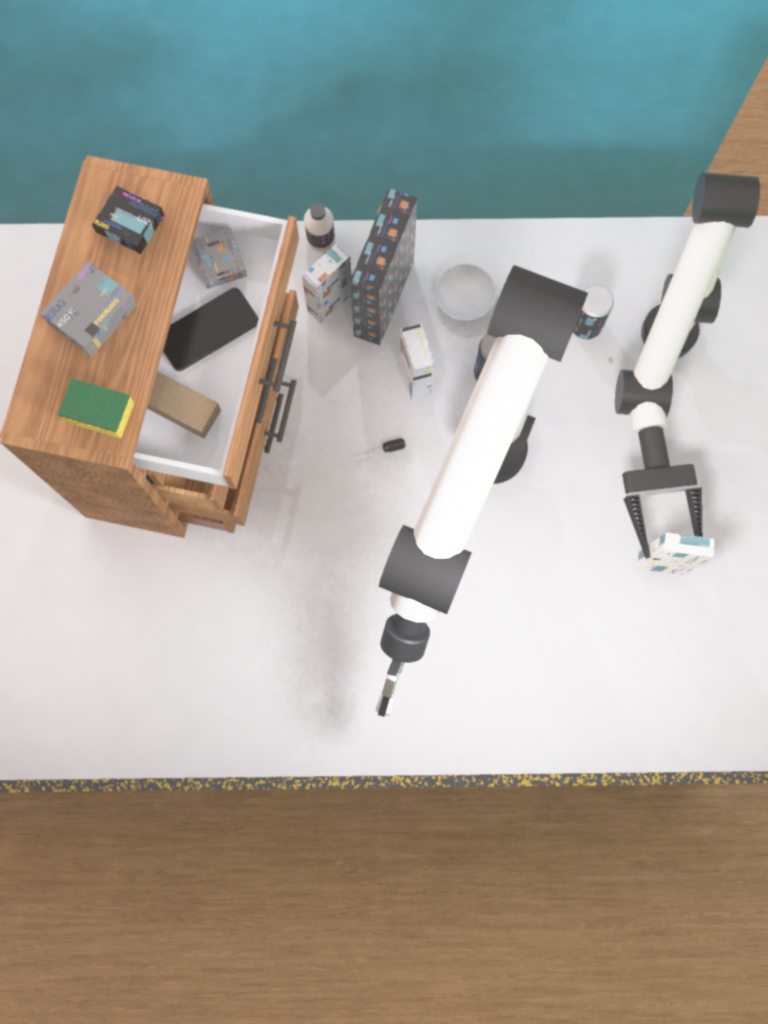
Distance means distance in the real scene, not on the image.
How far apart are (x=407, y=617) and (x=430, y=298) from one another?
2.705 feet

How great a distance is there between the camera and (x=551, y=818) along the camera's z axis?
2961 mm

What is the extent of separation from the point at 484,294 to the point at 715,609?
764 millimetres

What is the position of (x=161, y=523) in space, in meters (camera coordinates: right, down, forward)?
(-0.405, 0.021, 2.068)

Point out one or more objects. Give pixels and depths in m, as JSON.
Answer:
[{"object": "box", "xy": [89, 308], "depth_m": 1.702}]

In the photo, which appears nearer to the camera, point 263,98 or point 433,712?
point 433,712

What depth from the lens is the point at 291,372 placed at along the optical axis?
2.248 meters

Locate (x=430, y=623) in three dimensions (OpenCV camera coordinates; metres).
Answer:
(0.087, 0.210, 2.133)

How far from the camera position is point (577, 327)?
2227mm

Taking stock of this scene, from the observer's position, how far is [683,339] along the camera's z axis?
2031 mm

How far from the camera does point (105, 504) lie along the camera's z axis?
2003 mm

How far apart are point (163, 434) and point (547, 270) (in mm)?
921

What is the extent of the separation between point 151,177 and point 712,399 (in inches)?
45.18

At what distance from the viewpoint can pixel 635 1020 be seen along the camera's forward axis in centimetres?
284.9

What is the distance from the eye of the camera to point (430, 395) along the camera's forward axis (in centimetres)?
223.2

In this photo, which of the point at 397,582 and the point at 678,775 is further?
the point at 678,775

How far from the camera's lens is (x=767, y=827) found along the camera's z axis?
295.6 centimetres

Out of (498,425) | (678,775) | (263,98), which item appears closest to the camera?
(498,425)
